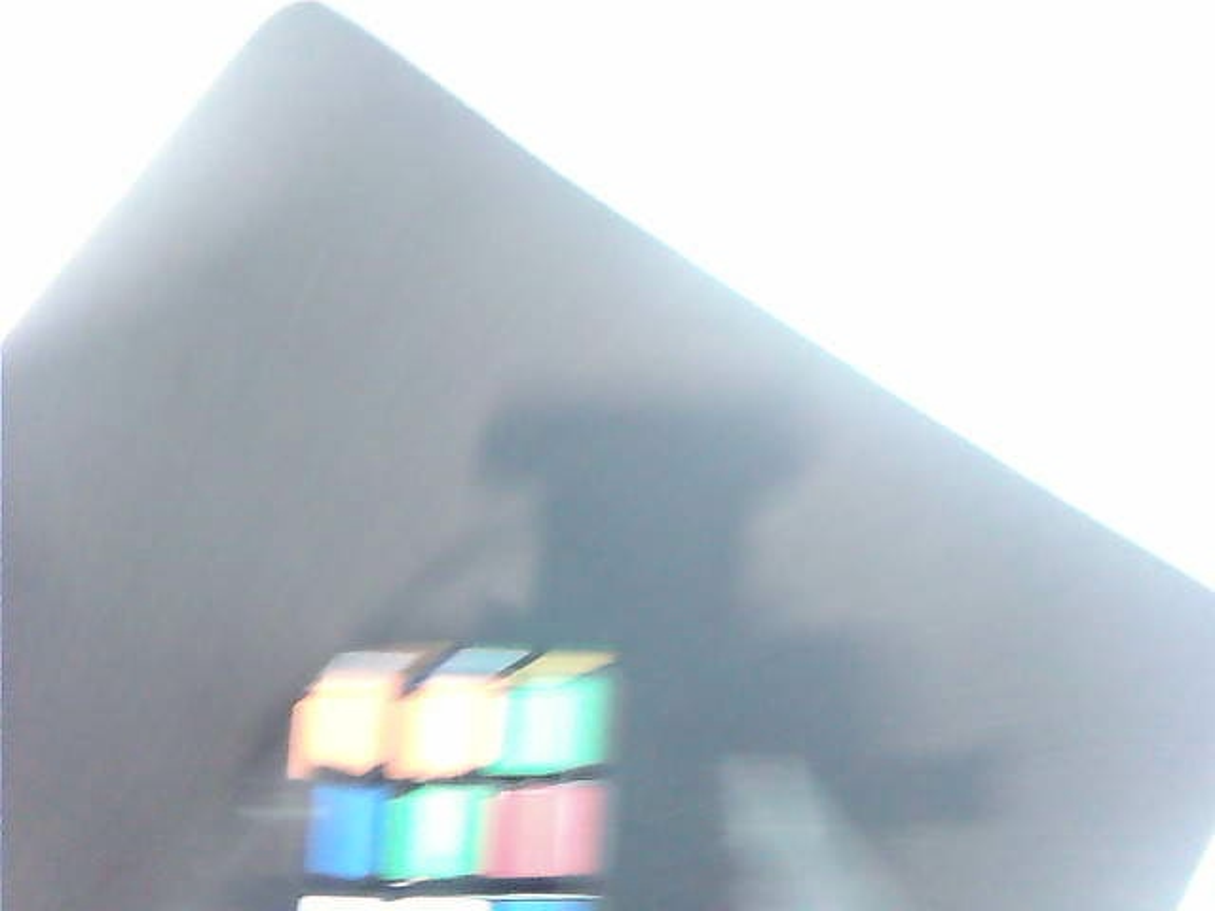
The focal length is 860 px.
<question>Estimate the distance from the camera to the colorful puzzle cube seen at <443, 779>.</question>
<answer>16.9 cm.</answer>
